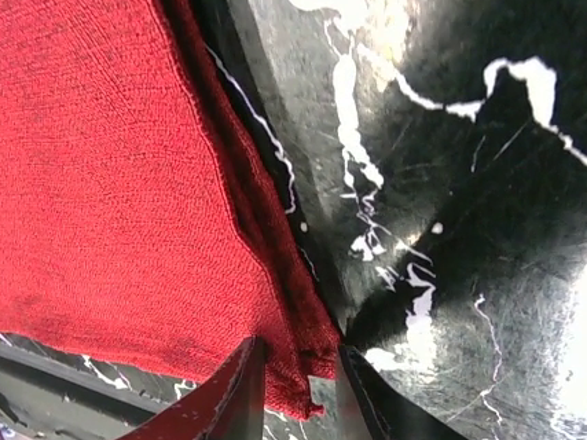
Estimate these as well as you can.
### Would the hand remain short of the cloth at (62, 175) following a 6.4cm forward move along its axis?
no

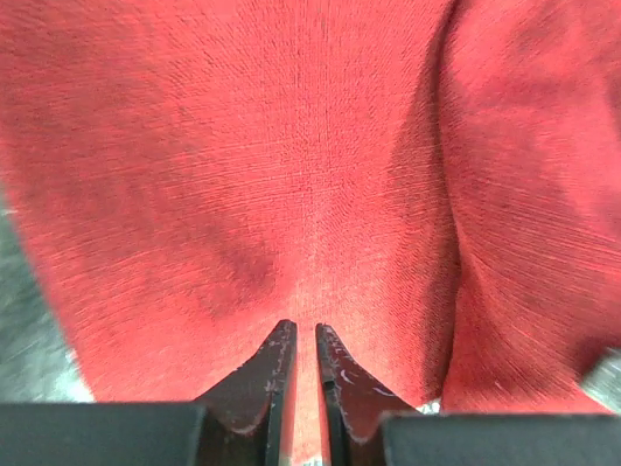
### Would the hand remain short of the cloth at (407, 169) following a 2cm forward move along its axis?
yes

